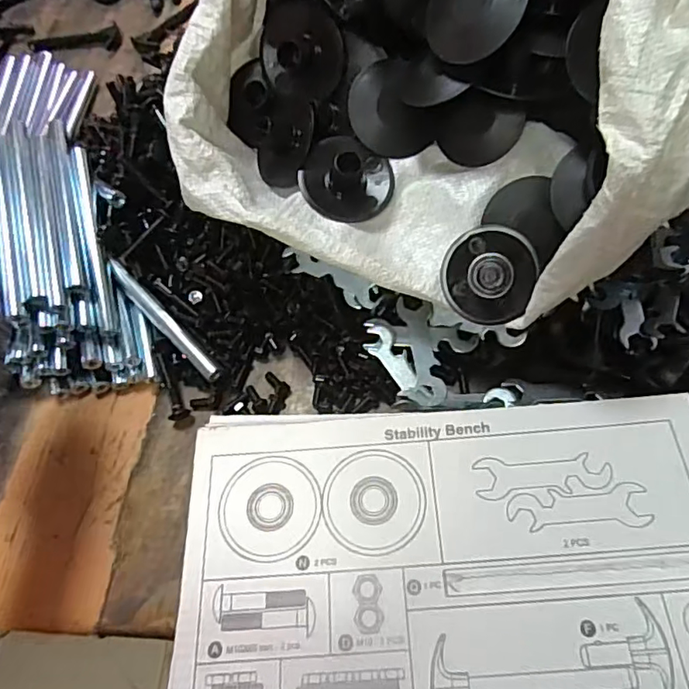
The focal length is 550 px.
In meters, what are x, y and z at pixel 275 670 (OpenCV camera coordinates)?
(-0.043, 0.203, 0.339)

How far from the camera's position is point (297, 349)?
1.589ft

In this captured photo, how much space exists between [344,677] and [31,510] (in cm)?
28.5

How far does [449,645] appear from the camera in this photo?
0.336 meters

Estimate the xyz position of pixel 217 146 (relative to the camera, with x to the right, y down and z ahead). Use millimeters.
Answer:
(-94, -147, 421)

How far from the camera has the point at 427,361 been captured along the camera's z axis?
1.458 feet

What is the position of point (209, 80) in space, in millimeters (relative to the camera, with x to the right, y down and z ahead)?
(-99, -194, 419)

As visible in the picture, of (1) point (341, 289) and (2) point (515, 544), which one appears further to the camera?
(1) point (341, 289)

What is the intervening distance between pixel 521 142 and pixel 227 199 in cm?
22.0

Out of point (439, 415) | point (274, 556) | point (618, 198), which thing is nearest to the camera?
point (618, 198)

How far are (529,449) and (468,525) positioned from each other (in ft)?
0.238

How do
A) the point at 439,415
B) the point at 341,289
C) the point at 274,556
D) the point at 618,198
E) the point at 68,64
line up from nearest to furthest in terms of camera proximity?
1. the point at 618,198
2. the point at 274,556
3. the point at 439,415
4. the point at 341,289
5. the point at 68,64

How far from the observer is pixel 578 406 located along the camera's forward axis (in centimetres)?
41.6

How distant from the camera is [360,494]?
0.390 m

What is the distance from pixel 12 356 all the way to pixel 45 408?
5.2 cm

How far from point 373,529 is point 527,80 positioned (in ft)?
1.106

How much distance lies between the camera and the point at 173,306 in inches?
19.03

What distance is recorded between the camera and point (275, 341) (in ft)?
1.588

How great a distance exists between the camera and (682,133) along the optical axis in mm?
292

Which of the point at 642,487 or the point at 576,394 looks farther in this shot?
the point at 576,394

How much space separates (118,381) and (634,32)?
1.453 ft

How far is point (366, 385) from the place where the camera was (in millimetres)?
459

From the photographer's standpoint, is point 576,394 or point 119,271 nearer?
point 576,394
